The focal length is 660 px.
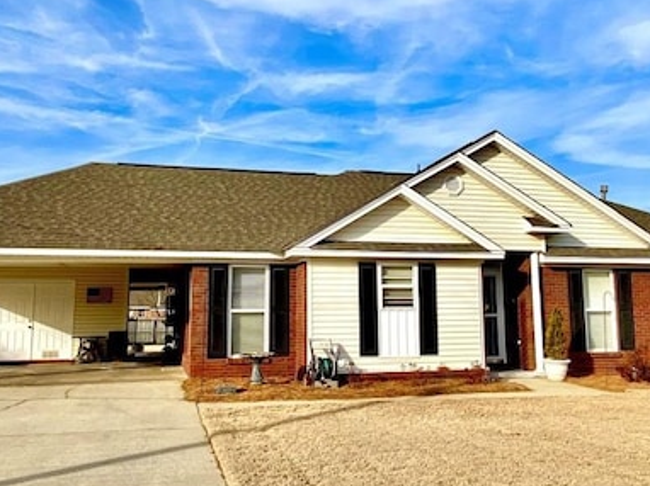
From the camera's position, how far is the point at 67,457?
710cm

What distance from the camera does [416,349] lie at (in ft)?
43.5

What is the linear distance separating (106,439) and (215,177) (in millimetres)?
11103

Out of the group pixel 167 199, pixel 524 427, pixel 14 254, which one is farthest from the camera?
pixel 167 199

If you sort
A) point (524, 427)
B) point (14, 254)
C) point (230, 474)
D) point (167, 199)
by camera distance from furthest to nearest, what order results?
point (167, 199), point (14, 254), point (524, 427), point (230, 474)

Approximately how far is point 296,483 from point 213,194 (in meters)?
11.8

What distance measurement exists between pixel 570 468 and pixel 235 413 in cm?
495

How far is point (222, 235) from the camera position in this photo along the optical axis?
14206 millimetres

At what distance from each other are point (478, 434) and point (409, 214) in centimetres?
625

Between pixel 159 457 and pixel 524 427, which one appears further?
pixel 524 427

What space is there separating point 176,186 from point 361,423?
10.2 meters

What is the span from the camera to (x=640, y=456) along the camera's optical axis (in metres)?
7.03

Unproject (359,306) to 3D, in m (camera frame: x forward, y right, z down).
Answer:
(13.22, 0.70, 1.28)

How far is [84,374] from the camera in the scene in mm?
15065

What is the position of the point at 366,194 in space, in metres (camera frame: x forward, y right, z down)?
(17.86, 1.14, -1.32)

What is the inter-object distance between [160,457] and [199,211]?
9.09m

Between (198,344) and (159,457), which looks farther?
(198,344)

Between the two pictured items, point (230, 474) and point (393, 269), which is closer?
point (230, 474)

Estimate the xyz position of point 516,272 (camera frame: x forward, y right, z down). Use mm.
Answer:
(15088, 4402, 683)

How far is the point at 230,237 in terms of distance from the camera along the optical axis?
14157mm

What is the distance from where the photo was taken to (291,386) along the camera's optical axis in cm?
1244

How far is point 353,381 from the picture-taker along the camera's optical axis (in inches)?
507

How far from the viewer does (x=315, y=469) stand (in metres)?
6.46
